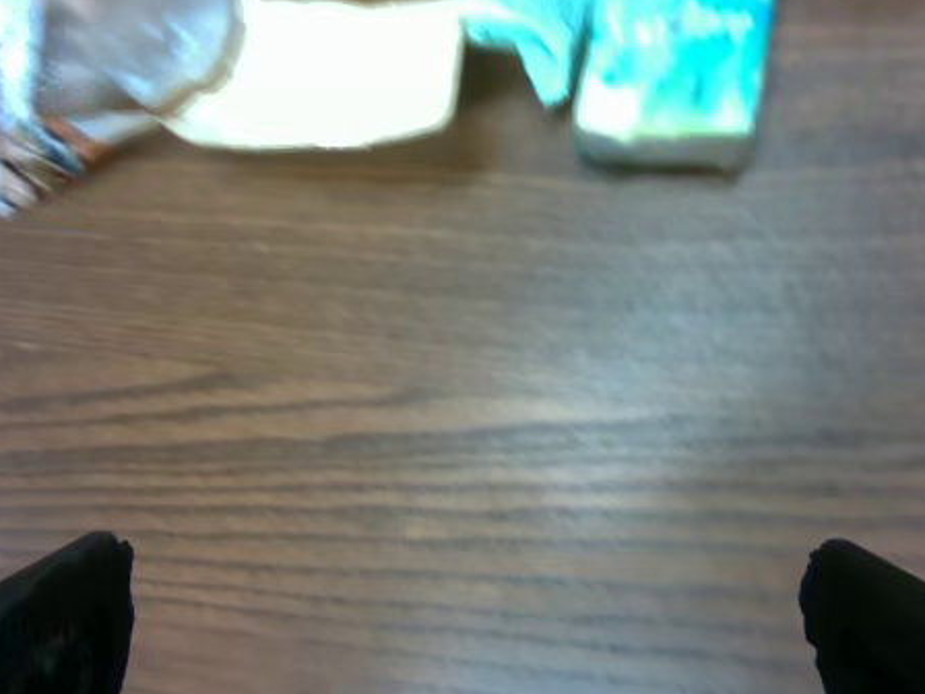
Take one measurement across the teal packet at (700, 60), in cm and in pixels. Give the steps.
Physical size ≈ 4.9 cm
Edge pixels: (592, 45), (765, 70)
Size in the image = √((765 - 592)² + (70 - 45)²) = 175 px
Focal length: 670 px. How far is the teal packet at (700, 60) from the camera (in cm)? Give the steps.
Depth = focal length × physical size / size in the image = 670 × 4.9 / 175 = 18.8 cm
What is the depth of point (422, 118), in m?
0.19
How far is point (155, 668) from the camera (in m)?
0.23
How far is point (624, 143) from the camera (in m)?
0.20
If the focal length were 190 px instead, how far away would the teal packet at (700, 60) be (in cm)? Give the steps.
Depth = focal length × physical size / size in the image = 190 × 4.9 / 175 = 5.3 cm
